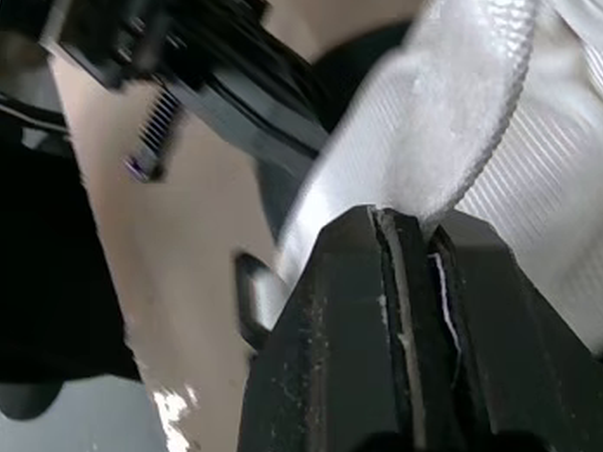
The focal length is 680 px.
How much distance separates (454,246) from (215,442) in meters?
0.206

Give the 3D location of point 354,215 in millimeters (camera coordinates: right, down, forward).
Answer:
(6, -1, 82)

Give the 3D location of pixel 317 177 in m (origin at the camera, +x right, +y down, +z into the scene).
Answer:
(0.005, -0.014, 0.191)

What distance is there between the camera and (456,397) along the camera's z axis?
0.062 m

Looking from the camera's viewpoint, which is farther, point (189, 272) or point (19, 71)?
point (189, 272)

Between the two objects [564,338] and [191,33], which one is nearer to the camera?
[564,338]

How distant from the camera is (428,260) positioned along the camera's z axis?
0.074m

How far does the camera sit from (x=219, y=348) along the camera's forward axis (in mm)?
265

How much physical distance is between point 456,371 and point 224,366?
0.206 m

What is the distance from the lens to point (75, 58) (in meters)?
0.203

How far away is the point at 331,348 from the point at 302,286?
0.41 inches

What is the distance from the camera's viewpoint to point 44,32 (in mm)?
194

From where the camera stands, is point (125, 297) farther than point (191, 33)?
Yes

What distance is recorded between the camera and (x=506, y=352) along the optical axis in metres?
0.063

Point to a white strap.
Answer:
[486,71]

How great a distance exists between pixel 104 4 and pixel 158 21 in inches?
0.62

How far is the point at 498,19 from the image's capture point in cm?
6.5

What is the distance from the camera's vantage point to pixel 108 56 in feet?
0.651
